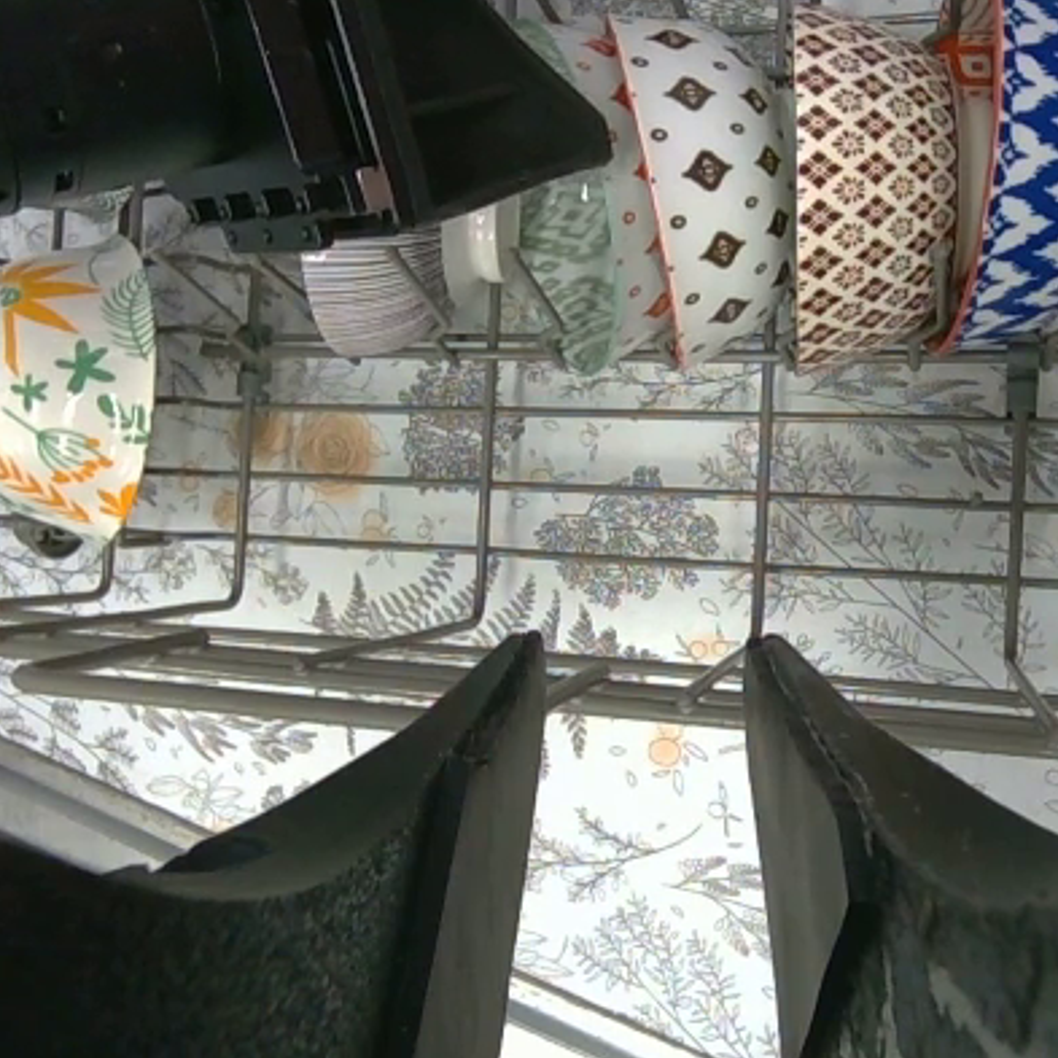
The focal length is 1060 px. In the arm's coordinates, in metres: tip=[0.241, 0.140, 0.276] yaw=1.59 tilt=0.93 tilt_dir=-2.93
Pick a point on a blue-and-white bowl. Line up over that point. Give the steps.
Blue-and-white bowl: pixel (1053, 63)
Spot straight below the gripper: (817, 568)
Offset right in the image: about 0.072 m
Offset up in the image: about 0.131 m
Image right, in the arm's axes = (cos(yaw), sin(yaw)) = (cos(1.59), sin(1.59)) = (-0.019, 1.000)
Image up, in the arm's axes = (-sin(yaw), cos(yaw)) = (-1.000, -0.019)
Move = offset right * image right + offset up * image up = 0.072 * (-0.019, 1.000) + 0.131 * (-1.000, -0.019) = (-0.132, 0.070) m
New position = tip + move = (0.241, 0.140) + (-0.132, 0.070) = (0.109, 0.210) m
Length of the move = sqrt((-0.132)^2 + 0.070^2) = 0.149 m
Lined up before moving (within 0.02 m)? 0.149 >= 0.02, so no
